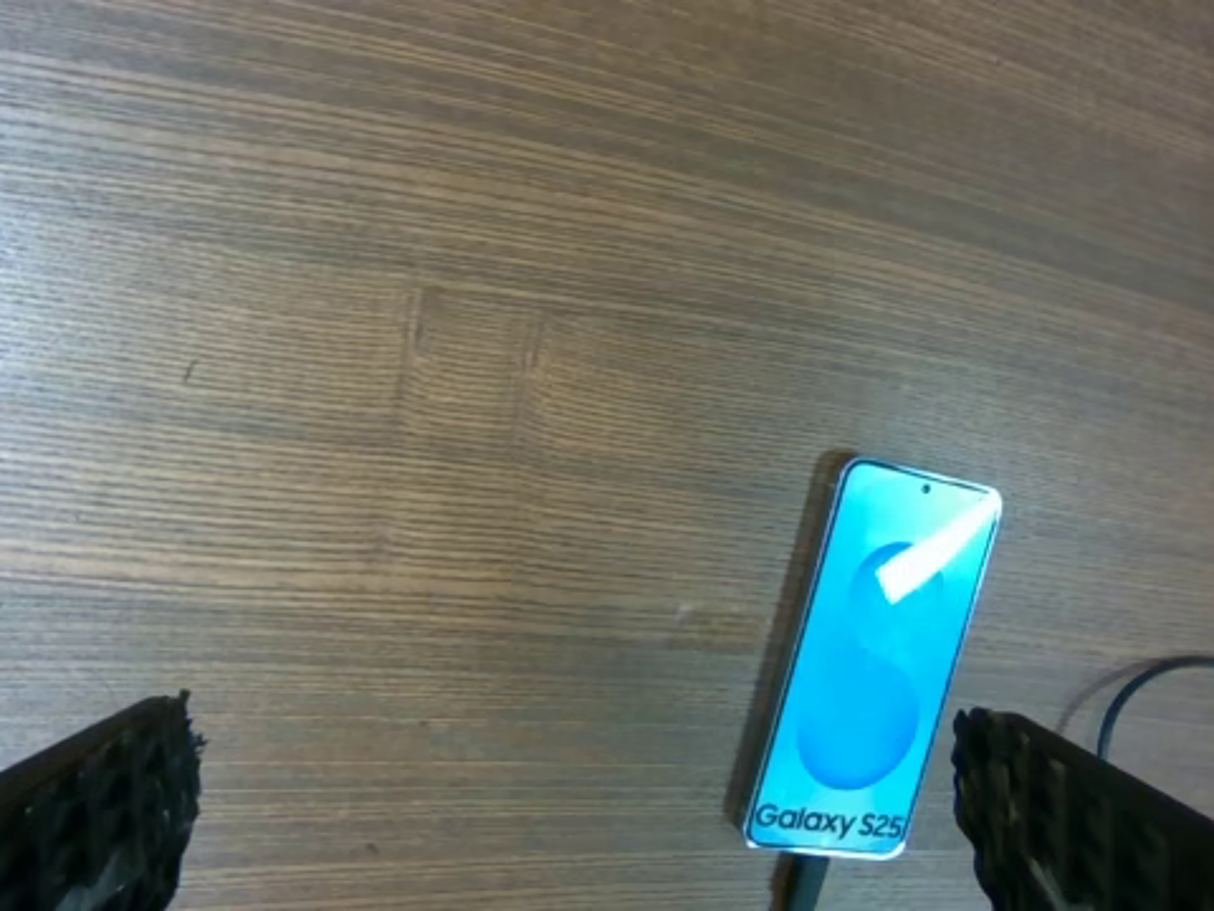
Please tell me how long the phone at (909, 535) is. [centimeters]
14.6 cm.
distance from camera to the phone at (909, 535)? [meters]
0.295 m.
